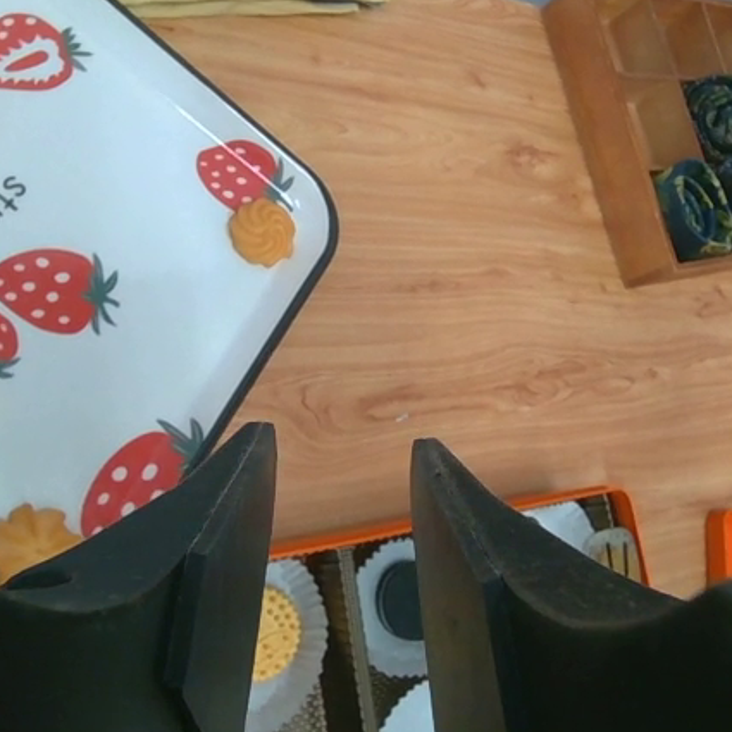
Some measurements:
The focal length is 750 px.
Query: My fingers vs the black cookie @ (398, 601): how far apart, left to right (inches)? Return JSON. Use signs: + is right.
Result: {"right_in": 1.3}
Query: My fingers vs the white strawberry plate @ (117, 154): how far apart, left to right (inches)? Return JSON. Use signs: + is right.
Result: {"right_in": -5.2}
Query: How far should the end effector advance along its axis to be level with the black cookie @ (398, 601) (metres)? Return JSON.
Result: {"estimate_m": 0.084}
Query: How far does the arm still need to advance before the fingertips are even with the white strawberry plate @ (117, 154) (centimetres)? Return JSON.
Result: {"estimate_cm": 27.4}
